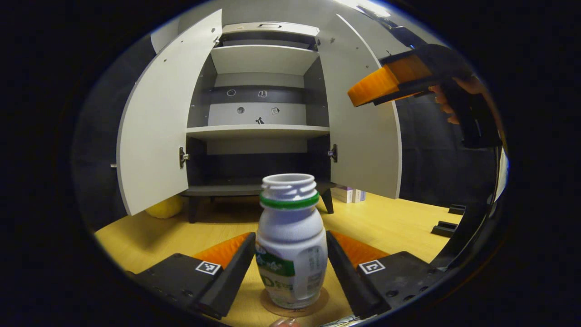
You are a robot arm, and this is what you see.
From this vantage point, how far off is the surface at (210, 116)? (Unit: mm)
609 mm or so.
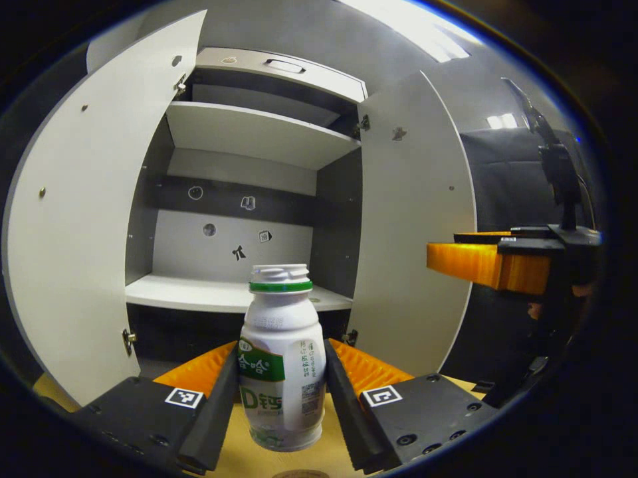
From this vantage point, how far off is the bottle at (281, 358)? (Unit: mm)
98 mm or so.
